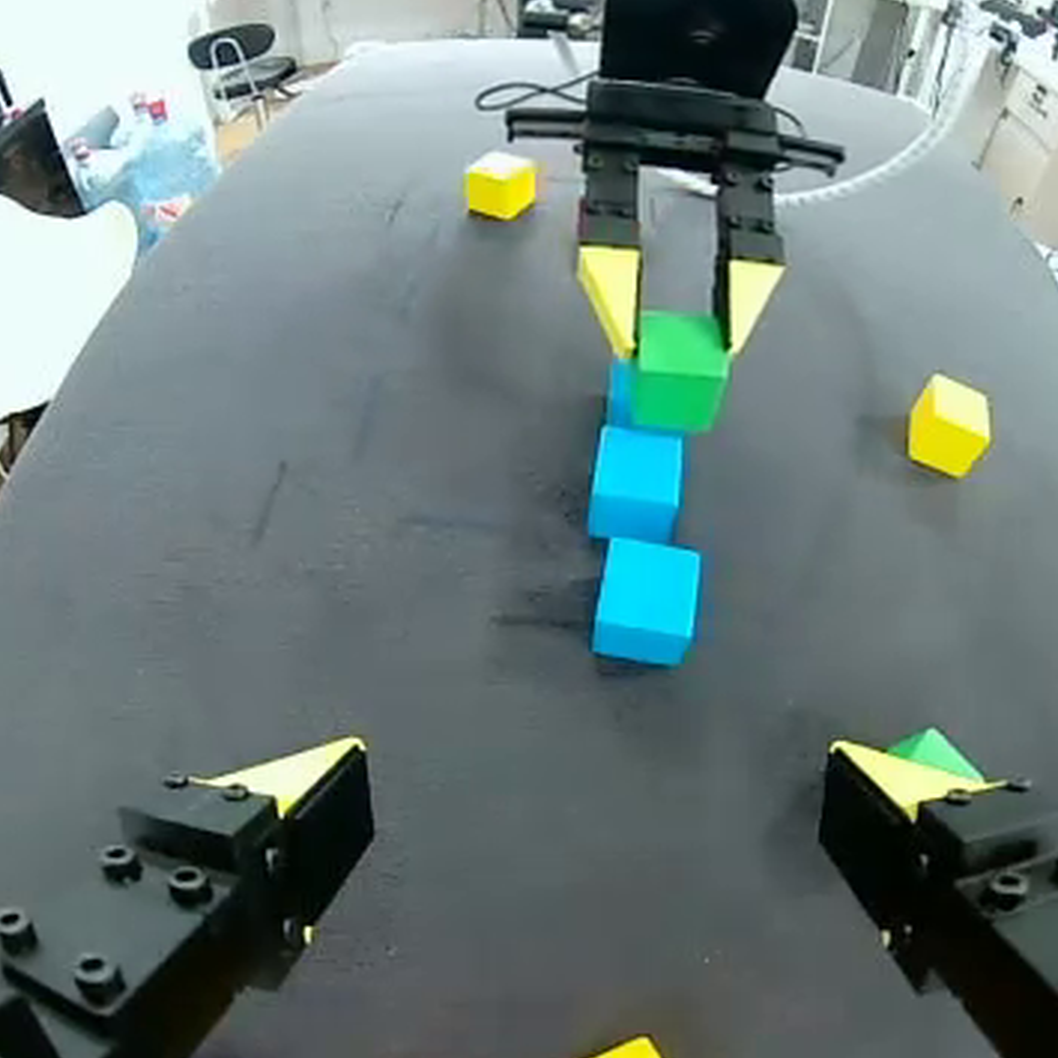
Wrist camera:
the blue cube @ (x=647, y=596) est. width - 3.1 centimeters
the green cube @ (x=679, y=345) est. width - 3.0 centimeters
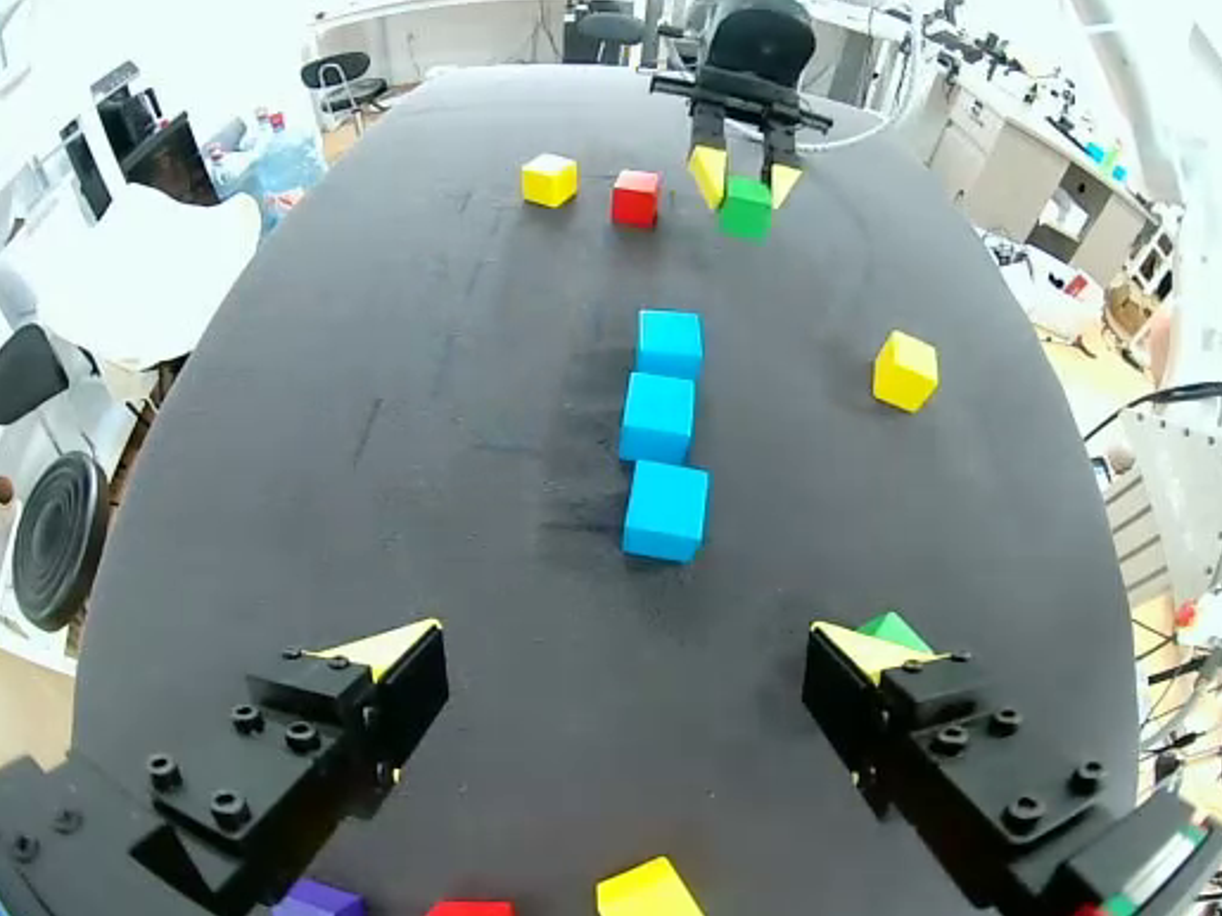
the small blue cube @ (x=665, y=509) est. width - 3.2 centimeters
